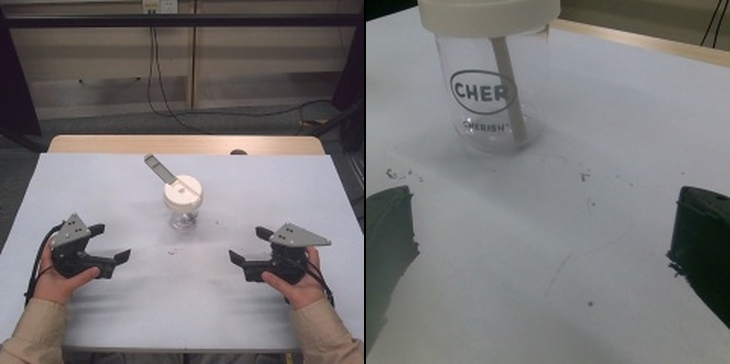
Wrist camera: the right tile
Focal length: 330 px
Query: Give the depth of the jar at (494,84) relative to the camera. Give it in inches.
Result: Approximately 7.6 in.
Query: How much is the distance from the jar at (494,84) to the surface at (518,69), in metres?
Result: Straight line: 0.017 m.
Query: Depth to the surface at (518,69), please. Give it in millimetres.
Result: Looks like 194 mm.
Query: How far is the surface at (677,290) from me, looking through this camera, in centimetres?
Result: 15.9 cm or so.
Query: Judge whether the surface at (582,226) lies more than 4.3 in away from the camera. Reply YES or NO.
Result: YES
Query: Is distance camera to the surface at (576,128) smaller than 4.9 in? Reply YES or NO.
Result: NO
